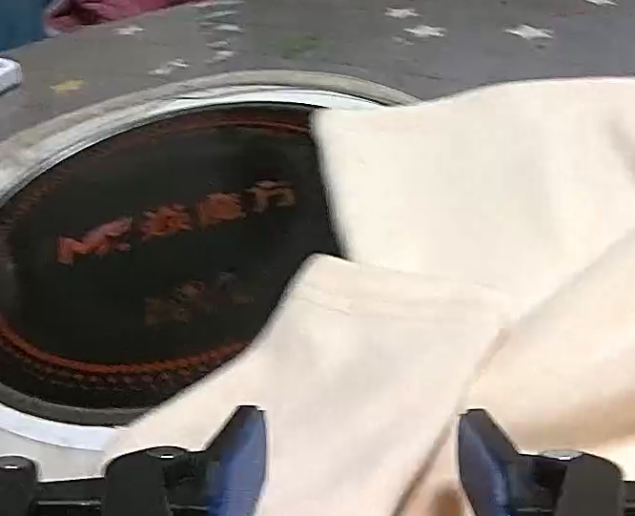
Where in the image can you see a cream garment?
[598, 249]

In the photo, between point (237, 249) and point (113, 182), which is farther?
point (113, 182)

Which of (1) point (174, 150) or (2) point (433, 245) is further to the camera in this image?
(1) point (174, 150)

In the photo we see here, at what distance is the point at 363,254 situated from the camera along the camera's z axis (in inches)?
10.42

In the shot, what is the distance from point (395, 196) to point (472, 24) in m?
0.23

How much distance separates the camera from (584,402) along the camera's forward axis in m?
0.17

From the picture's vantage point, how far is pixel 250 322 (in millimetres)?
257

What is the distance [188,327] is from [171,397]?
3.4 cm

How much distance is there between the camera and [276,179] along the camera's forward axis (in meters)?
0.33

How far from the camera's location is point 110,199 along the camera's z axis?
13.31 inches

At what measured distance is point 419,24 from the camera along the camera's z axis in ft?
1.54

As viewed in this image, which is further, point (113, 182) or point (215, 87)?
point (215, 87)

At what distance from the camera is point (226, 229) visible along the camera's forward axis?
0.30 metres

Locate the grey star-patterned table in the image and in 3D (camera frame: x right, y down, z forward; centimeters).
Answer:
(455, 30), at (9.2, -15.4, 45.5)

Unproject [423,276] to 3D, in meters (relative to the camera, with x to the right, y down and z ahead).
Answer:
(0.035, 0.006, 0.232)

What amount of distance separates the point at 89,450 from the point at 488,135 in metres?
0.22

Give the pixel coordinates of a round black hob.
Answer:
(131,249)

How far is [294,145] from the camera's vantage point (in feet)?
1.18

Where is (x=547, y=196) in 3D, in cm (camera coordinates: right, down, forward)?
(9.5, -2.6, 28.2)

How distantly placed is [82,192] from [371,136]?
0.488 feet
